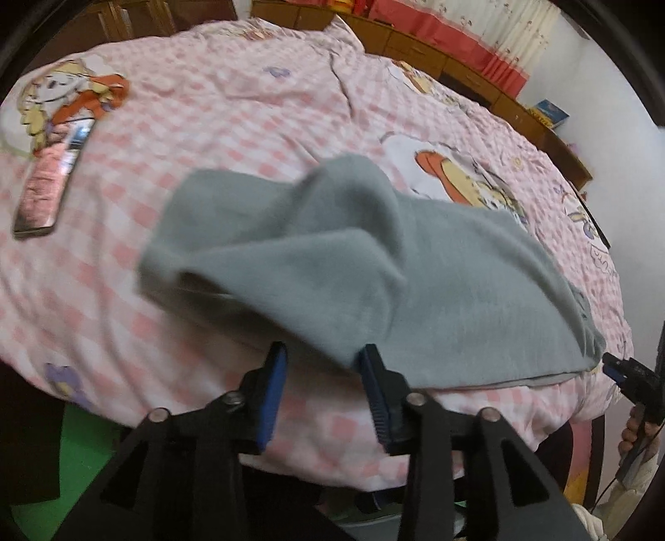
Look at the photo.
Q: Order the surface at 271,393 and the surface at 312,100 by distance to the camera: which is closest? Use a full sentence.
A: Of the surface at 271,393 and the surface at 312,100, the one in front from the camera's view is the surface at 271,393.
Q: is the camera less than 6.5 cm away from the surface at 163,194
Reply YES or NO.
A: NO
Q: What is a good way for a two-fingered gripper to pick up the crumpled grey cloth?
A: Pinch a raised fold gently.
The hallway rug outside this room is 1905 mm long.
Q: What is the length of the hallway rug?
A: The hallway rug is 1905 mm long.
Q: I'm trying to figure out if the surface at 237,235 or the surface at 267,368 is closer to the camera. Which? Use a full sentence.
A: Depth-wise, of the surface at 237,235 and the surface at 267,368, the nearer is the surface at 267,368.
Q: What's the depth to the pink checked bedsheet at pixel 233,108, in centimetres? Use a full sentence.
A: The distance between the camera and the pink checked bedsheet at pixel 233,108 comes out to 26 cm.
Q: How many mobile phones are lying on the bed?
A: There is one mobile phone on the bed.
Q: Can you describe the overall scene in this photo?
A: A wide-angle view shows a bed with patterned bedding and a piece of fabric spread loosely across it. Black gripper fingers reach in from the bottom, and a hand holding a black device is visible at the right edge. Wooden furniture and a curtain are in the background.
